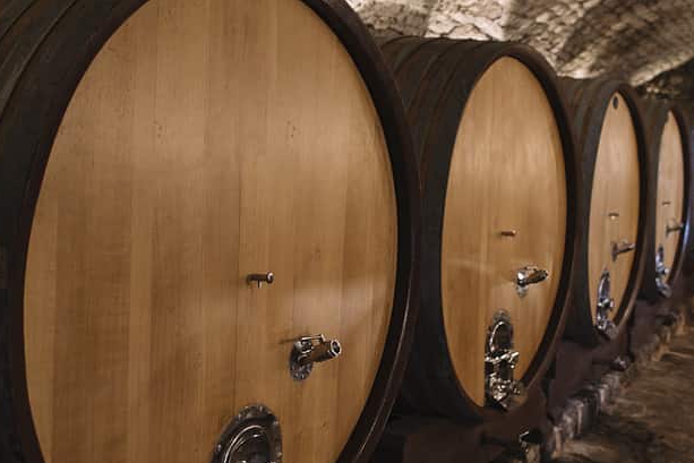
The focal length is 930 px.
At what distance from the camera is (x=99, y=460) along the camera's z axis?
4.53 ft

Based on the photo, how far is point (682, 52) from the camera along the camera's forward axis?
42.5 ft

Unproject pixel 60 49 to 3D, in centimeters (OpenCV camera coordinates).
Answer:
(-37, -24, 122)

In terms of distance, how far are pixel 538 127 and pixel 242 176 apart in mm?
1645

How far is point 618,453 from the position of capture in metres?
4.11

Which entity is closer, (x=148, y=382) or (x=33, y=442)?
(x=33, y=442)

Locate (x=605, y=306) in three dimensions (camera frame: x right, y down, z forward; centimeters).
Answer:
(110, 32, 397)

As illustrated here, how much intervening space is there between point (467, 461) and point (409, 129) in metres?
1.35

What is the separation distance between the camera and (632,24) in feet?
33.8

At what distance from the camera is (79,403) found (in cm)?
134

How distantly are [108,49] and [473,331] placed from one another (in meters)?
1.63

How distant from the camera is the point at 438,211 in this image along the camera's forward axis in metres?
2.38

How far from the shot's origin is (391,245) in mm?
2146

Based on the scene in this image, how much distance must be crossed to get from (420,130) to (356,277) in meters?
0.58

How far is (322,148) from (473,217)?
90cm

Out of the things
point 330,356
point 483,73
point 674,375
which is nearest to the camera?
point 330,356

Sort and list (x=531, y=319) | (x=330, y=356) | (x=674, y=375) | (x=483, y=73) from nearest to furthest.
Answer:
(x=330, y=356) → (x=483, y=73) → (x=531, y=319) → (x=674, y=375)

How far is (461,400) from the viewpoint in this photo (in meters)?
2.62

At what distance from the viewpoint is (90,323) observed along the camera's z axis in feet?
4.39

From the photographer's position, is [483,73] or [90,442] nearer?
[90,442]

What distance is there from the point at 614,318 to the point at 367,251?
2534 mm

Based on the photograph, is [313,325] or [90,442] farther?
[313,325]

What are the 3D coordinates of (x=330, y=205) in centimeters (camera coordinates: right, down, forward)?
(-3, -5, 190)
